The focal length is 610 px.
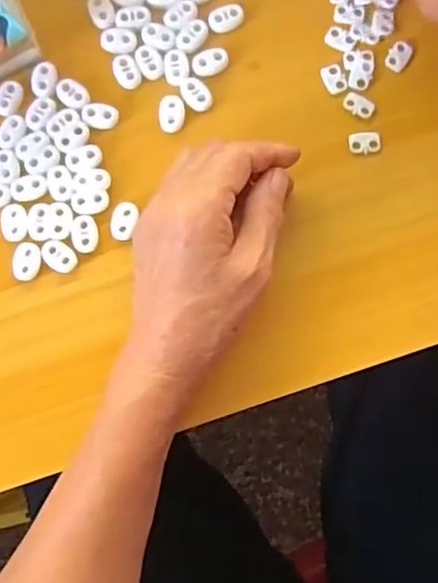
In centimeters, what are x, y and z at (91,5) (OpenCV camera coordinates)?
(-8.0, -18.1, 39.0)

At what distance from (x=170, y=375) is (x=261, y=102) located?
183mm

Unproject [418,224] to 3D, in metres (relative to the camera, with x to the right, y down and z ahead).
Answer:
(0.119, -0.040, 0.366)

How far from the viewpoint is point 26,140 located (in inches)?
14.76

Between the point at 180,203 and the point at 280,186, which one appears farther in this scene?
the point at 280,186

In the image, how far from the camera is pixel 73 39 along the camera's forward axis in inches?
15.24

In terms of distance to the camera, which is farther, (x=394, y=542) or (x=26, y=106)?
(x=394, y=542)

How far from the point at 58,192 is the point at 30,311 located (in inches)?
2.90

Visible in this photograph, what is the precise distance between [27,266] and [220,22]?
19.2cm

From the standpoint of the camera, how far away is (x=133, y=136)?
378mm

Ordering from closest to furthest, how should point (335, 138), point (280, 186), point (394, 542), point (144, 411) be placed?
1. point (144, 411)
2. point (280, 186)
3. point (335, 138)
4. point (394, 542)

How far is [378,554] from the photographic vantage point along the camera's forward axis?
0.469m

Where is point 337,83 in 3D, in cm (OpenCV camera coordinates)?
(7.2, -12.7, 37.9)

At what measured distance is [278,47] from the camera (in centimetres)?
38.5

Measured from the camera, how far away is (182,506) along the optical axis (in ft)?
1.591

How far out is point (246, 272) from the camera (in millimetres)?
303

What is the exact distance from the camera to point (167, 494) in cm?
48.6

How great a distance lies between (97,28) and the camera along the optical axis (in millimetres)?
388

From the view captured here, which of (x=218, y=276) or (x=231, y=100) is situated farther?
(x=231, y=100)

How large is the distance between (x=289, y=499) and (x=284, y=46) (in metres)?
0.627

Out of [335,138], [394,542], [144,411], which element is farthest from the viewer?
[394,542]

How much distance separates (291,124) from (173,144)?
0.073m

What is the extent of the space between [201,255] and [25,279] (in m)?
0.125
